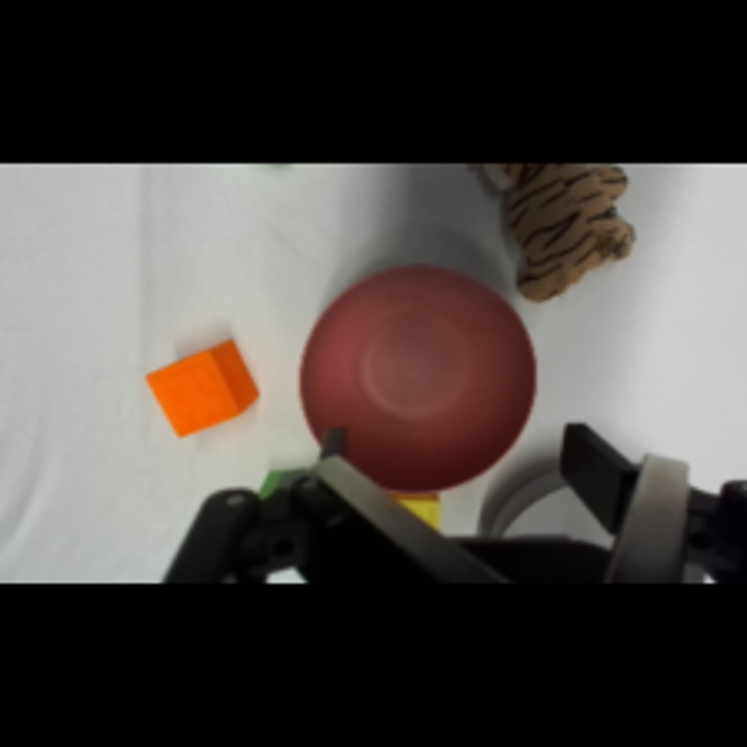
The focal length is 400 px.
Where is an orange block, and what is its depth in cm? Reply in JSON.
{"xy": [211, 388], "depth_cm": 31.1}
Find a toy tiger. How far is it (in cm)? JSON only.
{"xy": [565, 225], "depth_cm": 26.0}
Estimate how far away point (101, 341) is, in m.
0.352
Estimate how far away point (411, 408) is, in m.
0.354
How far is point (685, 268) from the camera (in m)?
0.331
